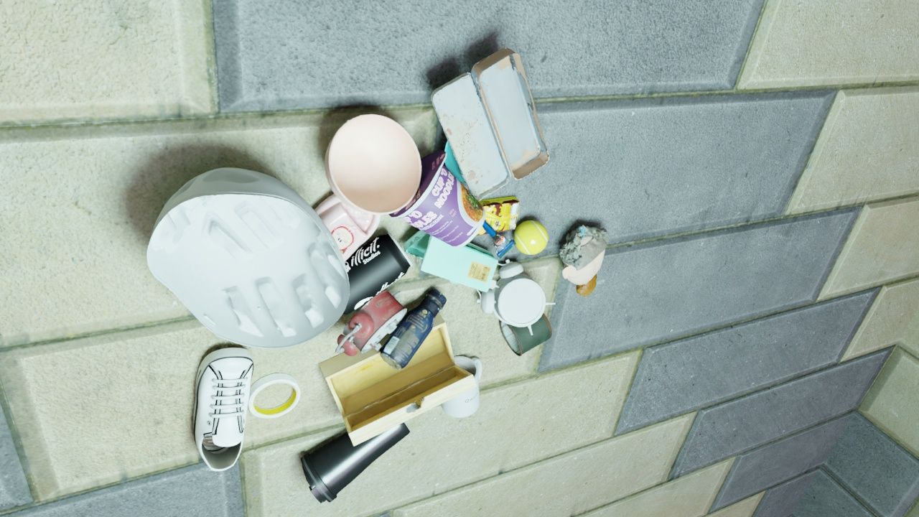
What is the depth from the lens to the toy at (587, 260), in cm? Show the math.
Opposite edges: (598, 227), (578, 294)
Physical size across the line of sight ~ 14.2 cm
Apparent size = sqrt((598 - 578)**2 + (294 - 227)**2) = 70 px
Focal length ~ 660 px
Distance = focal length * physical size / apparent size = 660 * 14.2 / 70 = 133.9 cm
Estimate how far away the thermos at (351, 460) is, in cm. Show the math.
Opposite edges: (317, 500), (404, 423)
Physical size across the line of sight ~ 23.4 cm
Apparent size = sqrt((404 - 317)**2 + (500 - 423)**2) = 116 px
Distance = focal length * physical size / apparent size = 660 * 23.4 / 116 = 133.1 cm
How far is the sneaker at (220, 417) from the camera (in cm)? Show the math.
Opposite edges: (228, 347), (212, 470)
Physical size across the line of sight ~ 21.3 cm
Apparent size = sqrt((228 - 212)**2 + (470 - 347)**2) = 124 px
Distance = focal length * physical size / apparent size = 660 * 21.3 / 124 = 113.4 cm
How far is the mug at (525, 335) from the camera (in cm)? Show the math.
Opposite edges: (502, 336), (551, 329)
Physical size across the line of sight ~ 10.4 cm
Apparent size = sqrt((551 - 502)**2 + (336 - 329)**2) = 49 px
Distance = focal length * physical size / apparent size = 660 * 10.4 / 49 = 140.1 cm
